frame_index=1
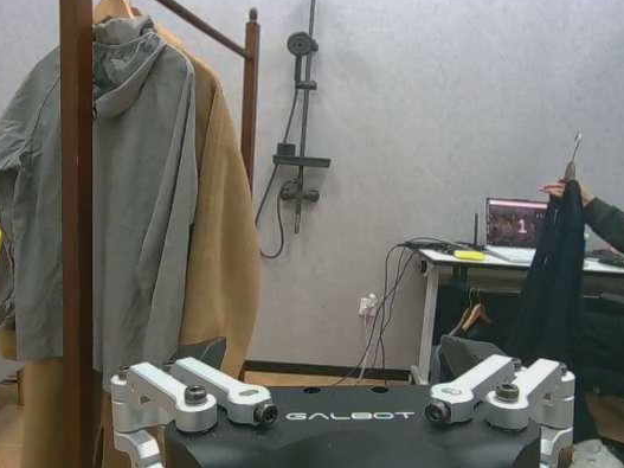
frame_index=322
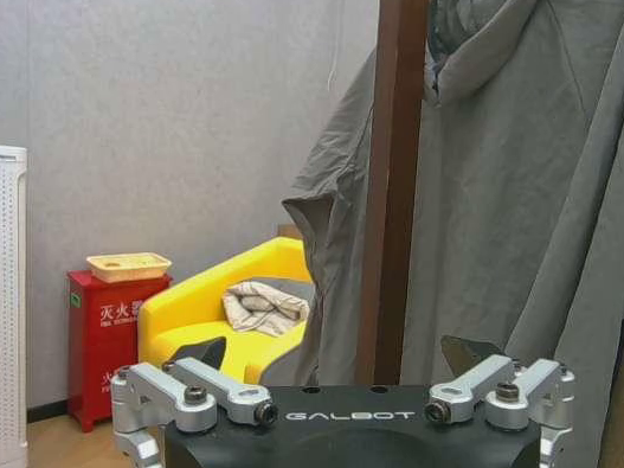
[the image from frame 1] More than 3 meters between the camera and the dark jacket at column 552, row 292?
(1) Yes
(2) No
(2) No
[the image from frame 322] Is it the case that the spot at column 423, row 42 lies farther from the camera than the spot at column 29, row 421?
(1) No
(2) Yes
(1) No
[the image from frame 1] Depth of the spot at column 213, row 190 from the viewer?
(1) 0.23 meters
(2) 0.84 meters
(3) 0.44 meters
(2) 0.84 meters
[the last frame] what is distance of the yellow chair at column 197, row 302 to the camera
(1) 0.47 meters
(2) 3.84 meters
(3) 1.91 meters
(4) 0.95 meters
(3) 1.91 meters
